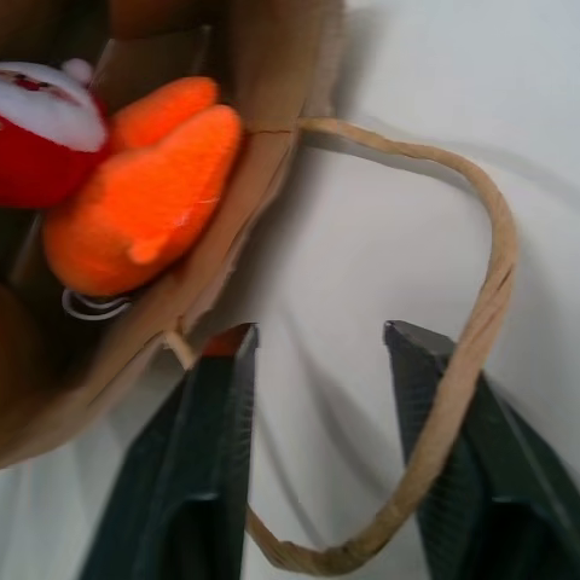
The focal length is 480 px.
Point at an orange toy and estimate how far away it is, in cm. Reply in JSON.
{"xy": [144, 208], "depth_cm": 16.3}
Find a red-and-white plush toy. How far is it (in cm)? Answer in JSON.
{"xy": [15, 132], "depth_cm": 15.7}
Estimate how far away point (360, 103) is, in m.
0.166
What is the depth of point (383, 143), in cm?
14.1
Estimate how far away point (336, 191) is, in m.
0.159
